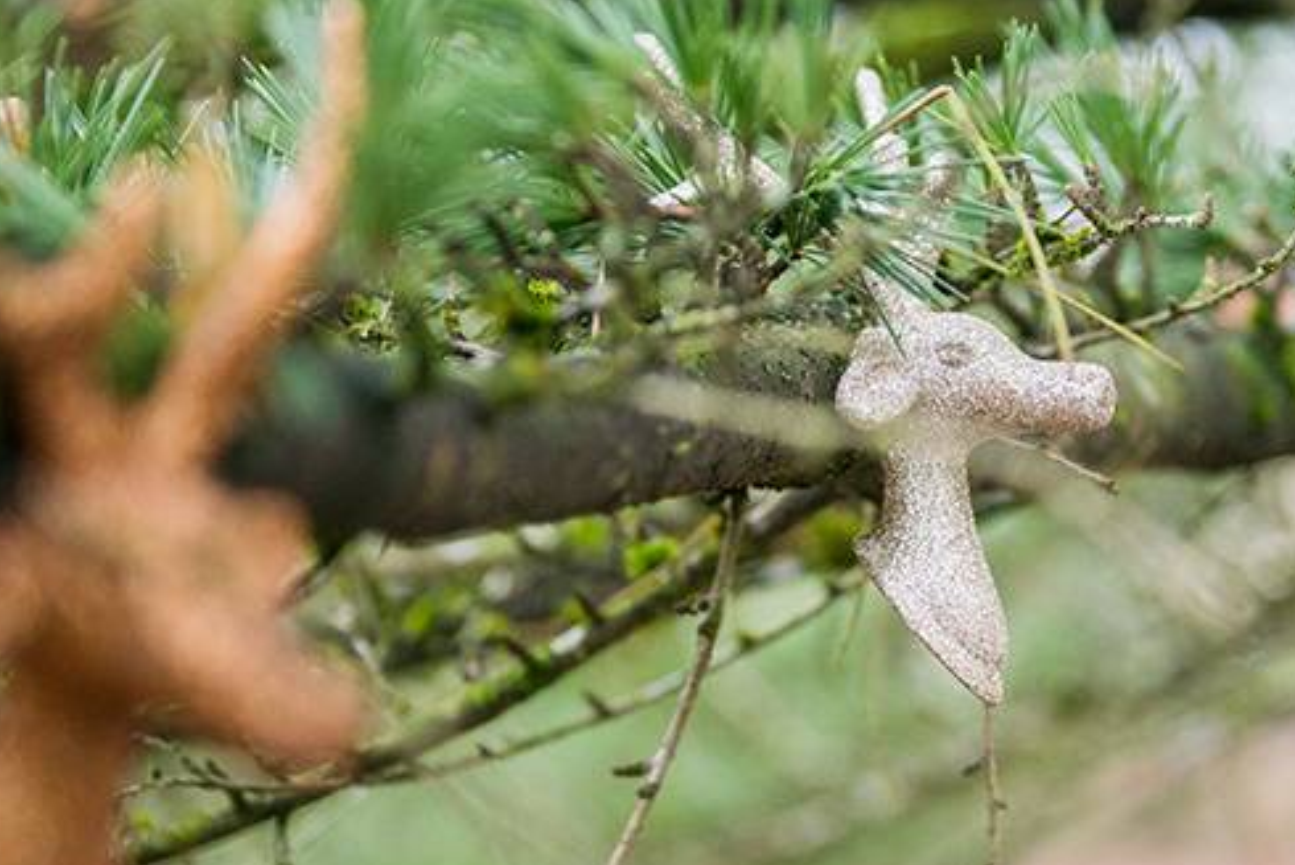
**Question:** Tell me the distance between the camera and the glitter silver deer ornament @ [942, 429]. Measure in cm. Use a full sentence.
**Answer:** From the look of it, the glitter silver deer ornament @ [942, 429] is 38.9 cm from the camera.

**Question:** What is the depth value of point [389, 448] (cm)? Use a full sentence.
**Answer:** From the look of it, point [389, 448] is 32.3 cm from the camera.

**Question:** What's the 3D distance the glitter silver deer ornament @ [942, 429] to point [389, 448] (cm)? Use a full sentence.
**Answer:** Between the glitter silver deer ornament @ [942, 429] and point [389, 448], the distance is 11.0 cm.

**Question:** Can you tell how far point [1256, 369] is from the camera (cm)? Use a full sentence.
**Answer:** The camera sees point [1256, 369] at a depth of 54.8 cm.

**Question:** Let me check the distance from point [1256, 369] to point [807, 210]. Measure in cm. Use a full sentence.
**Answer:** Measured point to point, point [1256, 369] and point [807, 210] are 21.2 cm apart.

